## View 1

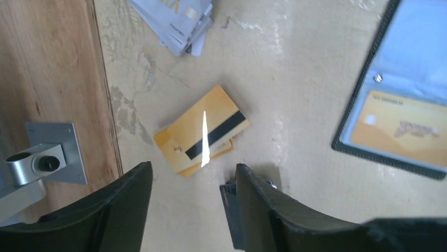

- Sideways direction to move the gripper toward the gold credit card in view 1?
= right
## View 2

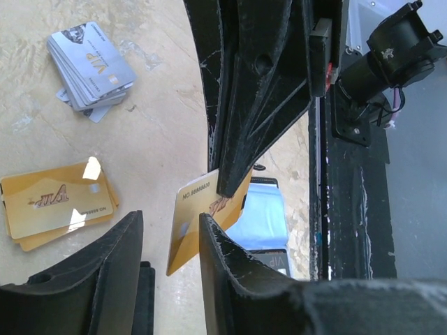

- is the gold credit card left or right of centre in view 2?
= left
